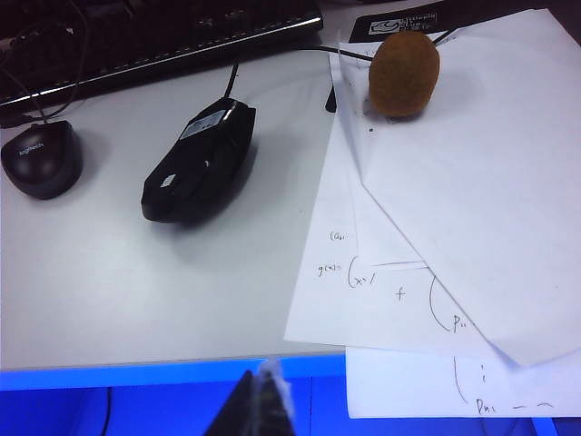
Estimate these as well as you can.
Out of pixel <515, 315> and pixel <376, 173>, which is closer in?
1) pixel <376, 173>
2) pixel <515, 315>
2
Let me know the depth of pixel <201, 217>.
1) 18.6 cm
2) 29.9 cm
2
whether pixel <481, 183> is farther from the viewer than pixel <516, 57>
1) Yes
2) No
2
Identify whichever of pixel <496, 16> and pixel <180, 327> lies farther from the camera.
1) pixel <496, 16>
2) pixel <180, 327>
1
